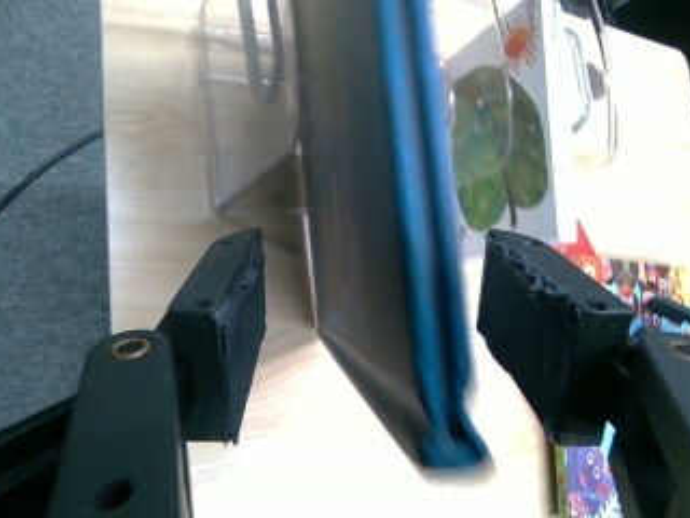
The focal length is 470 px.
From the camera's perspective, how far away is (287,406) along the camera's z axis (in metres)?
0.33

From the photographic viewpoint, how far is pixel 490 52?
351 millimetres

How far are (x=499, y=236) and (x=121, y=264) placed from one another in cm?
25.5

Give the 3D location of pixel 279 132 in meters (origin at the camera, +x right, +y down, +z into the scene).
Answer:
(-0.050, -0.096, 0.353)

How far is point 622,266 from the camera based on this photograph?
1.718ft

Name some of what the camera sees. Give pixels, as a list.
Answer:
- blue book (389, 216)

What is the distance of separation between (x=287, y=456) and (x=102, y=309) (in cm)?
65.2

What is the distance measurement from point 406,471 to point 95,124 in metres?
0.84

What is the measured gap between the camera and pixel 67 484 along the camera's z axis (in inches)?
1.84

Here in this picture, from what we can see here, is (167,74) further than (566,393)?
Yes

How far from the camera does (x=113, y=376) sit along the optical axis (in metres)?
0.06

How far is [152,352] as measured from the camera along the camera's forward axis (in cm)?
6.8

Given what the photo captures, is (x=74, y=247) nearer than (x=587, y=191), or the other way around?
(x=587, y=191)

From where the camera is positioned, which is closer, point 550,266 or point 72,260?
point 550,266

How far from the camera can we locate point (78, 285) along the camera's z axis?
0.82 metres

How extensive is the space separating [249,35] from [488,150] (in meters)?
0.20

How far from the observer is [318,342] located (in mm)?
349

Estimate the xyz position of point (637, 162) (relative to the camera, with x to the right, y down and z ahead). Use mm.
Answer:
(375, -123, 612)
